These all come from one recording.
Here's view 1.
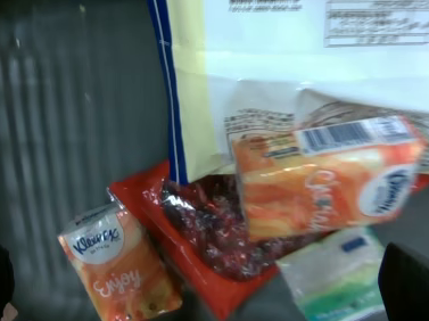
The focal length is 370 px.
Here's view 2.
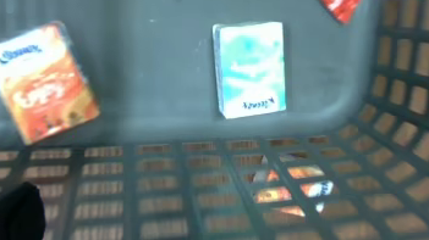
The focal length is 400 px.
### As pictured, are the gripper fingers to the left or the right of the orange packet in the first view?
left

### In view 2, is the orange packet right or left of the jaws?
left

